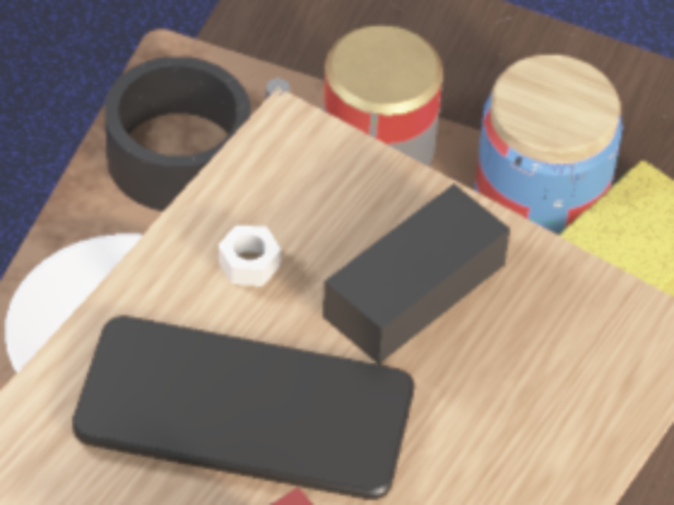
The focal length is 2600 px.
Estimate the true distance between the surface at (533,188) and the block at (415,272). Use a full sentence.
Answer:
As the crow flies, the surface at (533,188) to the block at (415,272) is 1.4 ft.
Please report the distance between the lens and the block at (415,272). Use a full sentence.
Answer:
Looking through the camera, the block at (415,272) is about 4.1 ft away.
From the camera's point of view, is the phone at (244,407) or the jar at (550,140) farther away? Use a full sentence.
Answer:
Of the pair the jar at (550,140) and the phone at (244,407), the one farther out is the jar.
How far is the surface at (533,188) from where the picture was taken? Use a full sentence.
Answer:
From the lens, the surface at (533,188) is about 5.4 ft away.
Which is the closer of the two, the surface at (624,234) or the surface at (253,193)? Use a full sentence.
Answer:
From the camera's viewpoint, the closer of the surface at (624,234) and the surface at (253,193) is the surface at (253,193).
